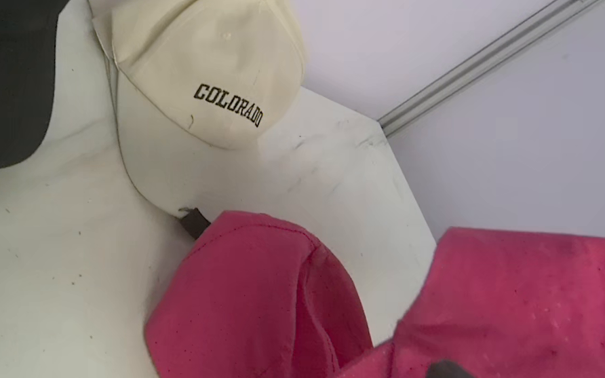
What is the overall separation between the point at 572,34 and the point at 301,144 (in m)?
0.490

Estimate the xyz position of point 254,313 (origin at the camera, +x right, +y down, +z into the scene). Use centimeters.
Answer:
(-3.4, 7.5, 31.2)

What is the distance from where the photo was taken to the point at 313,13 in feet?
2.042

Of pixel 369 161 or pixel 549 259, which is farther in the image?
pixel 369 161

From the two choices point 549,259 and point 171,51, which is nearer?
point 549,259

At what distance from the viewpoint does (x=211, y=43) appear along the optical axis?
0.378 metres

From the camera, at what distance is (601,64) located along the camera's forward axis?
77.9cm

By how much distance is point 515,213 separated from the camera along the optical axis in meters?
0.834

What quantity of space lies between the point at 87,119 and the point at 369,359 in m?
0.273

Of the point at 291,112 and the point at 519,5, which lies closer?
the point at 291,112

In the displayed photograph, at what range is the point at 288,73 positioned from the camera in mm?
440

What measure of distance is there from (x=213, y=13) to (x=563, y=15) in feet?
2.105

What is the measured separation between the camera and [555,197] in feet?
2.637

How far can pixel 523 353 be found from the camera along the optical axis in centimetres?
17.3

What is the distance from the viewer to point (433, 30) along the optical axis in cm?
76.2

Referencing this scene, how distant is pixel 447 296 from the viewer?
0.581 ft

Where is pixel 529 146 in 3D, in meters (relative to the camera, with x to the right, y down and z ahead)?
(0.351, -0.071, 0.829)

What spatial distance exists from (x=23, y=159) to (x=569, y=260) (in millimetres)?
271

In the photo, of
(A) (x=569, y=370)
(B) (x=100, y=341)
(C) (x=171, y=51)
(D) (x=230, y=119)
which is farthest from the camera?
(D) (x=230, y=119)

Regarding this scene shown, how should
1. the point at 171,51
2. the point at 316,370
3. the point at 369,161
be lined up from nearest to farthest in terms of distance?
the point at 316,370, the point at 171,51, the point at 369,161

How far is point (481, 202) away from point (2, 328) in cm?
77.8

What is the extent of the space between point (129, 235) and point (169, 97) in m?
0.119

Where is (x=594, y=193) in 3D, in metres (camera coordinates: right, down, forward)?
(0.410, -0.002, 0.777)
